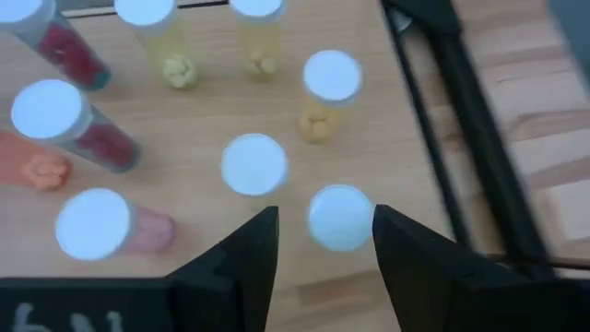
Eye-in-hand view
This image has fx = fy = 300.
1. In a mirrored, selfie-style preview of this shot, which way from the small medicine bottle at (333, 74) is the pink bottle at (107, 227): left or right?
right
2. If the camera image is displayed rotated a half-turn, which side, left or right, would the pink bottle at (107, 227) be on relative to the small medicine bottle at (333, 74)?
right
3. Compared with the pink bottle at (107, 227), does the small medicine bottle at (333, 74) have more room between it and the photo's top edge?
no
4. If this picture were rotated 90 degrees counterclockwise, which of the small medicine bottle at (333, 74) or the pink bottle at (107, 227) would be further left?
the small medicine bottle
